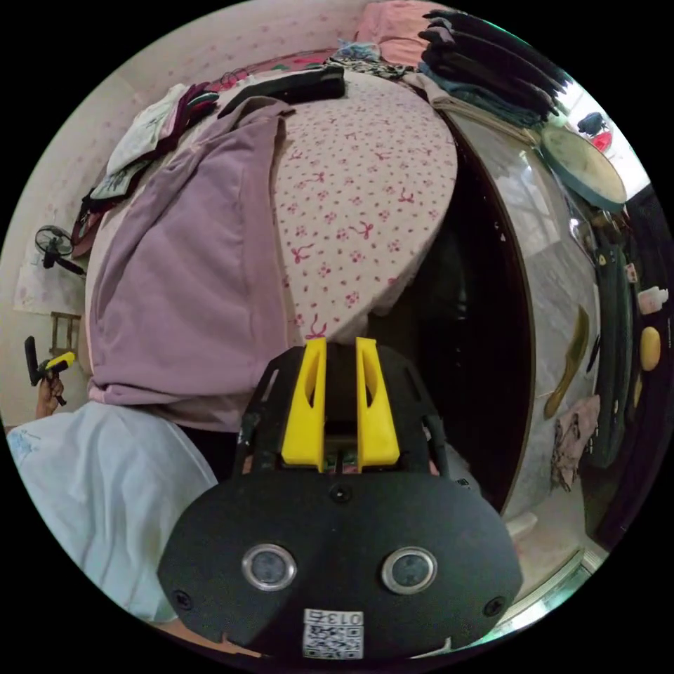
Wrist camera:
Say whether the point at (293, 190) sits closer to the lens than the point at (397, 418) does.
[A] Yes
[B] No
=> [B]
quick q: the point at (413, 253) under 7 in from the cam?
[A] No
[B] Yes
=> [A]
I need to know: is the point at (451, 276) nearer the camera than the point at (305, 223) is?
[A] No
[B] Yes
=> [A]
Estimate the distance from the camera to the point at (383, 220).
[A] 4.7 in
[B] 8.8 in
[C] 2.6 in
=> [B]
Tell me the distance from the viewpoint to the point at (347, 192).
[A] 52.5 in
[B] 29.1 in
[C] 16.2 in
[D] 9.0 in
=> [D]
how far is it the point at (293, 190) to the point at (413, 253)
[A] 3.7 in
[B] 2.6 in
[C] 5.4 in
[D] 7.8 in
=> [D]
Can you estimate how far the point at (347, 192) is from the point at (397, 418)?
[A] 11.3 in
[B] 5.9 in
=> [A]
